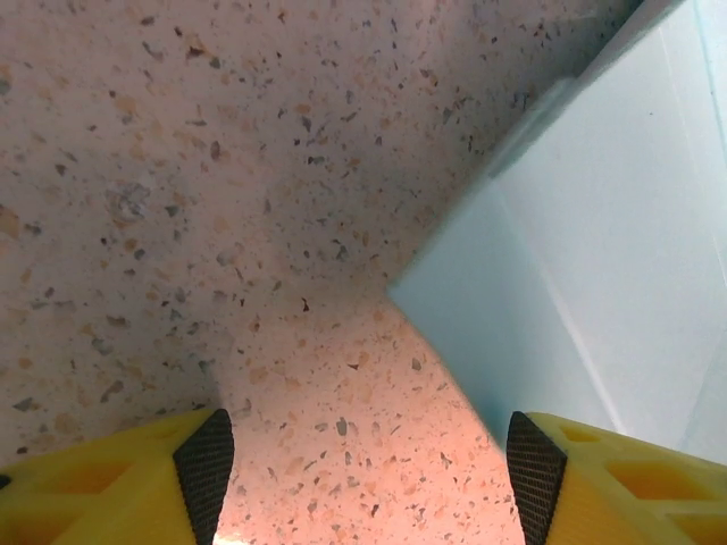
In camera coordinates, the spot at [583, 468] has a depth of 7 cm.
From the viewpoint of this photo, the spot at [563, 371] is 16 cm away.
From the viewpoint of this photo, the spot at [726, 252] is 21 cm away.
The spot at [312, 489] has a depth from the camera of 11 cm.
